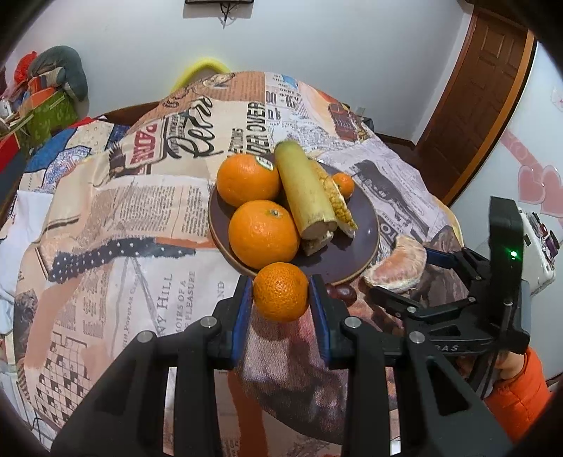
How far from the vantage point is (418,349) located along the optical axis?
56 millimetres

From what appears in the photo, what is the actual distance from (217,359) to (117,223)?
0.20 metres

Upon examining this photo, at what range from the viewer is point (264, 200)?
0.19 metres

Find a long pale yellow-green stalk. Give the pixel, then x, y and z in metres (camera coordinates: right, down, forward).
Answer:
(304, 190), at (0.019, -0.030, 0.175)

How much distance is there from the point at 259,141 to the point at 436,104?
223.9cm

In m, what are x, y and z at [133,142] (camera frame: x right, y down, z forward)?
(-0.240, -0.137, 0.271)

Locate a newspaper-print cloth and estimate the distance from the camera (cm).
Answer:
(116, 225), 17.8 cm

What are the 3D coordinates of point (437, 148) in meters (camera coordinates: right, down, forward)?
(1.566, -0.794, 1.660)

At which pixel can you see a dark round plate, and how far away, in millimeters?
[355,246], 227 millimeters

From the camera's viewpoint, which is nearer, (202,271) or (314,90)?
(202,271)

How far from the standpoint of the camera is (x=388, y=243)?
0.794 ft

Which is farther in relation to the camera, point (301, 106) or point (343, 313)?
point (301, 106)

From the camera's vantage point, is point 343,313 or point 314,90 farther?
point 314,90

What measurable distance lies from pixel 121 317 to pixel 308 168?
0.685 ft

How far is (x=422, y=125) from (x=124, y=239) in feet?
8.35

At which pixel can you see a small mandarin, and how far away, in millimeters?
(280, 292), 115 millimeters

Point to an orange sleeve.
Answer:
(517, 397)

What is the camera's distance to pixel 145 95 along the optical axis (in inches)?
40.21

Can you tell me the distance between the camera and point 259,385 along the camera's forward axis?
0.12m

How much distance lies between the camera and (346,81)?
1.34 m

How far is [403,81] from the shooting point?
1372 millimetres

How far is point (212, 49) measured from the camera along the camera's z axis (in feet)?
3.10
